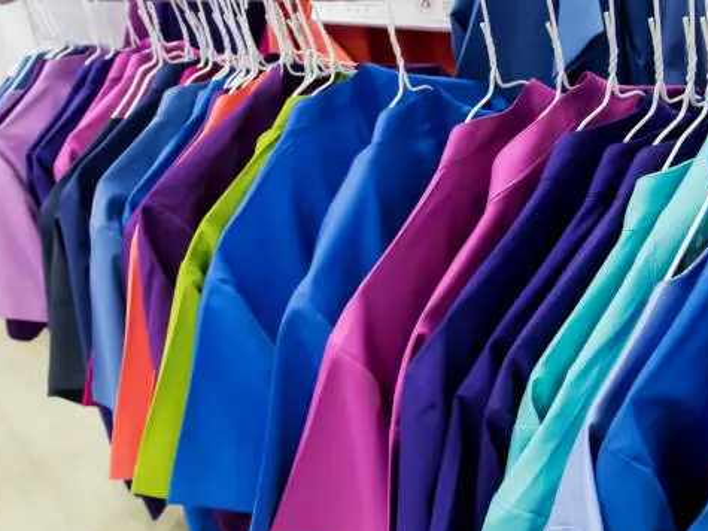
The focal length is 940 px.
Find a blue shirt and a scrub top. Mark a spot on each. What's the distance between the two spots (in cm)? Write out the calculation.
Blue shirt: pixel (343, 269), depth: about 99.6 cm
Scrub top: pixel (444, 218), depth: about 97.5 cm
Offset in the image plane: about 11.8 cm
Depth offset = 99.6 - 97.5 = 2.1 cm
Distance = sqrt(offset in the image plane^2 + depth offset^2) = sqrt(11.8^2 + 2.1^2) = 12.0 cm
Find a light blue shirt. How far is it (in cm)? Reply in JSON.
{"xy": [114, 237], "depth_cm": 117.0}
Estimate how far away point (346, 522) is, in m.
1.011
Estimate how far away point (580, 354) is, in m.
0.814
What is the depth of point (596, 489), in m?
0.777
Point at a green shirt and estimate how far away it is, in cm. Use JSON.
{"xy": [187, 324], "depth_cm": 106.3}
